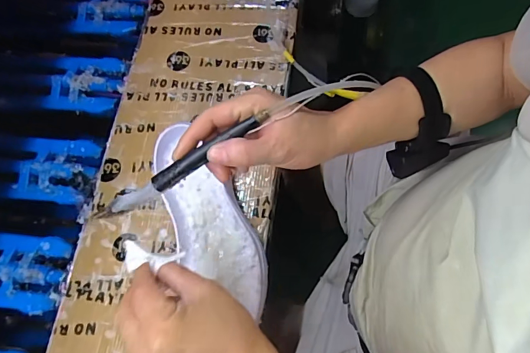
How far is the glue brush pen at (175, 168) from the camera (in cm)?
32.4
